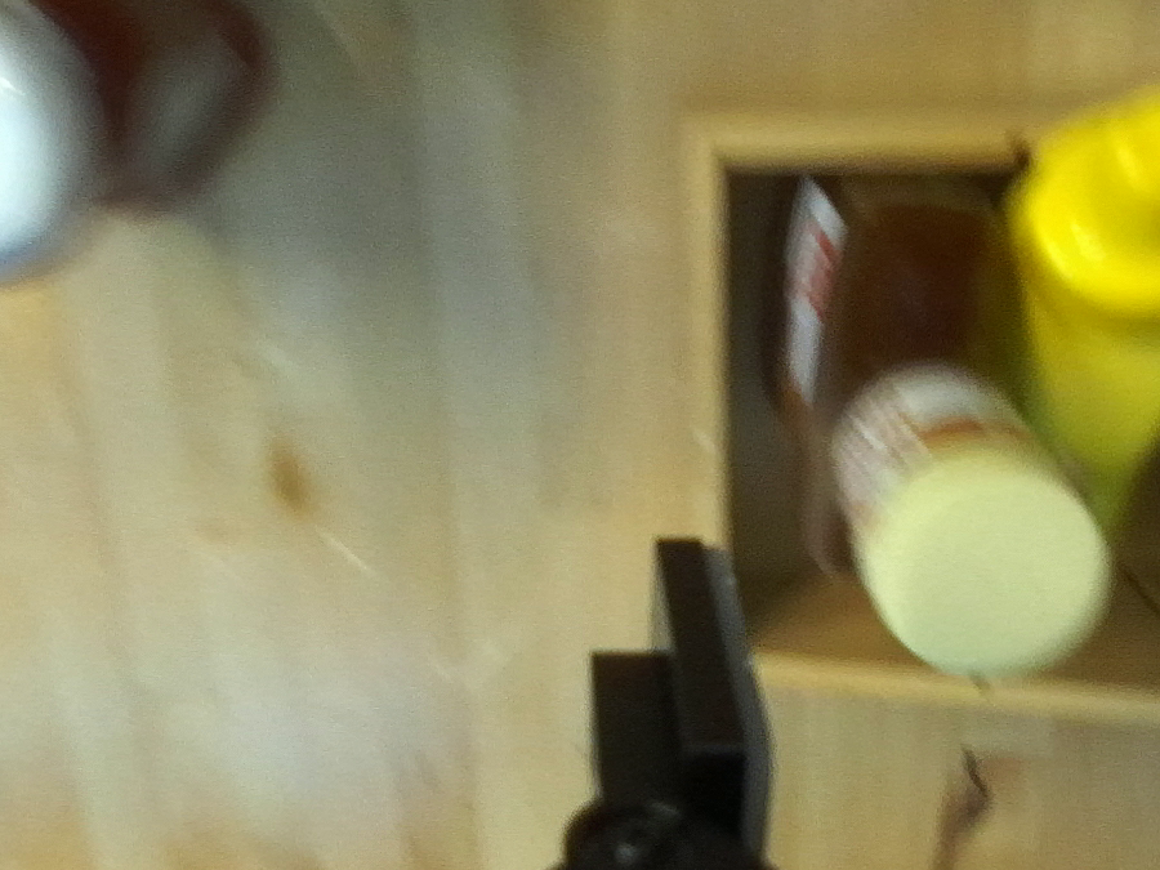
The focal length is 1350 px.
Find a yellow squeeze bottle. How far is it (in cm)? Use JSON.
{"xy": [1137, 218], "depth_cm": 23.9}
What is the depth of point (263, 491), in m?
0.433
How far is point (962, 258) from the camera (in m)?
0.262
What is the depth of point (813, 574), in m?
0.428
